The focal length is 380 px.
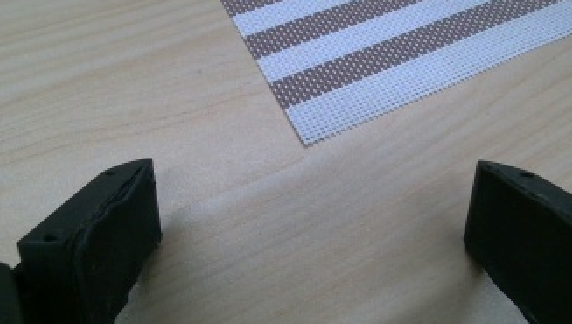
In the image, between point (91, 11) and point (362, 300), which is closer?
point (362, 300)

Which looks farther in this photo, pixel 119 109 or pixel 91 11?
pixel 91 11

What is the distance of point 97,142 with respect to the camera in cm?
11.5

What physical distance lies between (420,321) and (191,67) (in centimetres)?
10.3

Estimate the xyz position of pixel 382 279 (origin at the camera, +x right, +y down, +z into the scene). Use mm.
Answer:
(25, 30, 98)

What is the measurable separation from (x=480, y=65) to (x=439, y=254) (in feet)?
0.23

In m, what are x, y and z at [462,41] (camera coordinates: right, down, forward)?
(0.063, -0.043, 0.136)

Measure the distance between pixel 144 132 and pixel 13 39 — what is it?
6.6 cm

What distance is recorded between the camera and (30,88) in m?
0.12

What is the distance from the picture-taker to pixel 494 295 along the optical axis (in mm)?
97

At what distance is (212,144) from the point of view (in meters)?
0.12

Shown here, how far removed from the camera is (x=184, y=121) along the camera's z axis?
0.390 feet

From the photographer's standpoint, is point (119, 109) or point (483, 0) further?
point (483, 0)

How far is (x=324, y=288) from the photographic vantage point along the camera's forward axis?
0.317 ft

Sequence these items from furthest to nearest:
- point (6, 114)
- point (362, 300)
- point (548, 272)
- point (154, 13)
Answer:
point (154, 13)
point (6, 114)
point (362, 300)
point (548, 272)

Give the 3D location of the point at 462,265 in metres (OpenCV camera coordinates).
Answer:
(0.046, 0.027, 0.100)

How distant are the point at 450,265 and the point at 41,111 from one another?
0.13 meters

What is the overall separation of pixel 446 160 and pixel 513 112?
1.19 inches

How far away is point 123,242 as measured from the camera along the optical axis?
0.248ft

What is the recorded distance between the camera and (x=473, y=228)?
0.318ft

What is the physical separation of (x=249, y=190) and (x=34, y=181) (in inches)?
2.47

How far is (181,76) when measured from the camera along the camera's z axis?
127mm

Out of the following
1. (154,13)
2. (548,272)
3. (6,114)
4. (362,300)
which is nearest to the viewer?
(548,272)
